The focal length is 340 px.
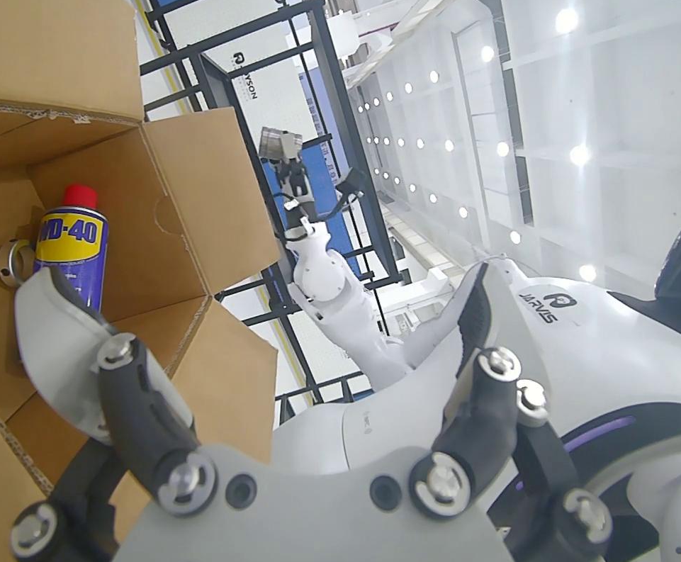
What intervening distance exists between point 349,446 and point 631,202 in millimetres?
5335

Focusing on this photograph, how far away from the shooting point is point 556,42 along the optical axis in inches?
162.43

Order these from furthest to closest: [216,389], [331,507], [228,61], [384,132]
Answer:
[384,132] > [228,61] > [216,389] > [331,507]

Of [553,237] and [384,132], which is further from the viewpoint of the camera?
[384,132]

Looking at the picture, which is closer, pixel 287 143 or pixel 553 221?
pixel 287 143

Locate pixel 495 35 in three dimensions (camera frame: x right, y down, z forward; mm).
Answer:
(2375, -3718, 4868)

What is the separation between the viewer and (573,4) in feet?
12.350

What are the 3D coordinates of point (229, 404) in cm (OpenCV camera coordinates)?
(-10.8, 12.0, 33.3)

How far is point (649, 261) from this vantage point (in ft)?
14.185

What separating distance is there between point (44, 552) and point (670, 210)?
553.0cm

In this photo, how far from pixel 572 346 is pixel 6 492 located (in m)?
0.467

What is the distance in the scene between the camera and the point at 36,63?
0.194 meters

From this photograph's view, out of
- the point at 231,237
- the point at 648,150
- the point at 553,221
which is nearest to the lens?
the point at 231,237

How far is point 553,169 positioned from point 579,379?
566.5 centimetres

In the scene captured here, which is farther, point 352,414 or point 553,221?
point 553,221

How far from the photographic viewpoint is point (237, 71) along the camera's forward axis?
3.561ft

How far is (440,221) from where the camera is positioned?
7.371m

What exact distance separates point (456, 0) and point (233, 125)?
6653mm

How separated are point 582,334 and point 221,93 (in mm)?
1039

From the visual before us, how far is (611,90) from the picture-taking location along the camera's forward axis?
152.96 inches

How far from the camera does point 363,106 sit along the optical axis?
23.245 ft

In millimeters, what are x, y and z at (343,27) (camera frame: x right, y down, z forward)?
(68, -4427, 5527)

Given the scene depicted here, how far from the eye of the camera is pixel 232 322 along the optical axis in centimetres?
44.4
